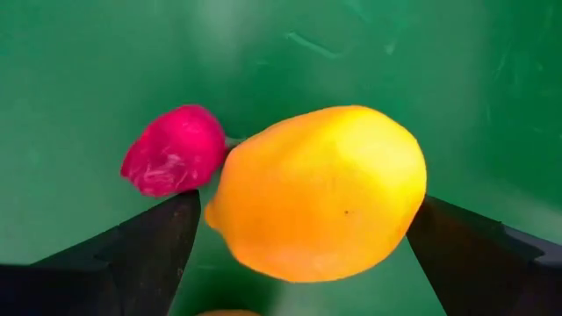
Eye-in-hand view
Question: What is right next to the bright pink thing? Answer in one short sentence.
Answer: The pink thing is next to a yellow-orange, lemon-shaped object.

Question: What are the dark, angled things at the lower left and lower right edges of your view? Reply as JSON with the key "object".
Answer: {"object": "gripper fingers"}

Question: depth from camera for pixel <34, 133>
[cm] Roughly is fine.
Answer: 11 centimeters

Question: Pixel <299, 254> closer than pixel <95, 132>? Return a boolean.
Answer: true

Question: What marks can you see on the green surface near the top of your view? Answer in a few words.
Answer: Pale streaks or scuffs

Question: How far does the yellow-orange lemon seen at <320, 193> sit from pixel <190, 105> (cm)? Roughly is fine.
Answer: 7 centimeters

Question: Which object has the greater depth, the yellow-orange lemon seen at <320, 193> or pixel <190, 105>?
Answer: pixel <190, 105>

